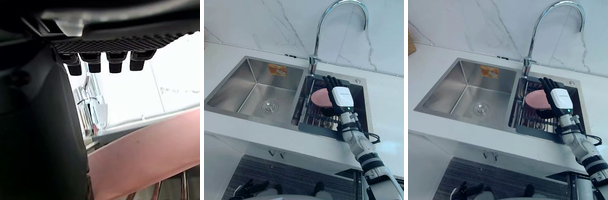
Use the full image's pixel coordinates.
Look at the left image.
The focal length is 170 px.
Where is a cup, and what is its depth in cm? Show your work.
Location: (162, 150)
Endpoints: (151, 124), (173, 174)
Span in pixels = sqrt((173 - 151)^2 + (174 - 124)^2) = 55 px
Real span: about 3.8 cm
Depth = focal length * real span / span in pixels = 170 * 3.8 / 55 = 11.7 cm
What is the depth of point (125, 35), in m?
0.065
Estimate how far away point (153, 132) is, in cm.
12.0
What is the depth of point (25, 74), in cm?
5.0
